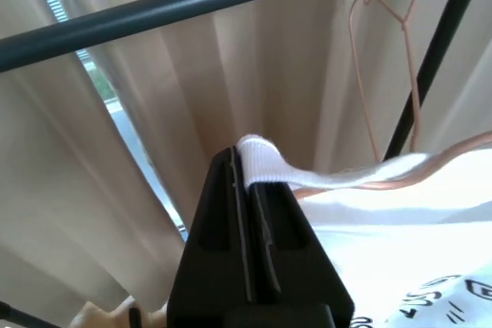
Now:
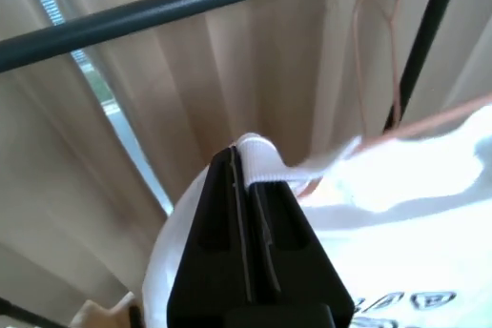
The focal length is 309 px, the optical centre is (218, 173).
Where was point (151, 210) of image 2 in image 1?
[154, 211]
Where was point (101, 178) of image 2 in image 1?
[103, 179]
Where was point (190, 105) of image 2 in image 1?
[194, 105]
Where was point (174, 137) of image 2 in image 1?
[178, 138]
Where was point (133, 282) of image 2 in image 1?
[133, 287]
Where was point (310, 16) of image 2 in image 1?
[318, 14]
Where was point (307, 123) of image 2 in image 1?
[312, 123]
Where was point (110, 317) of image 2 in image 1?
[110, 320]
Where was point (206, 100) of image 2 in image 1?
[211, 100]
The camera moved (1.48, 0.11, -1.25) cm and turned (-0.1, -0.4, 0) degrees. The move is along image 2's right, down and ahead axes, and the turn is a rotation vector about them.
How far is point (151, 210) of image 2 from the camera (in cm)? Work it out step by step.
In image 1: (154, 211)
Lens distortion: small
Corrected for the turn = (154, 211) rotated by (0.1, 0.4, 0) degrees = (156, 210)
Disparity in x = 156 − 151 = 5 px, too small to triangulate
Estimated depth ≈ 87.3 cm
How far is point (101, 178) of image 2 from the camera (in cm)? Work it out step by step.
In image 1: (103, 179)
Lens distortion: small
Corrected for the turn = (103, 179) rotated by (0.1, 0.4, 0) degrees = (105, 178)
Disparity in x = 105 − 101 = 4 px, too small to triangulate
Estimated depth ≈ 74.3 cm
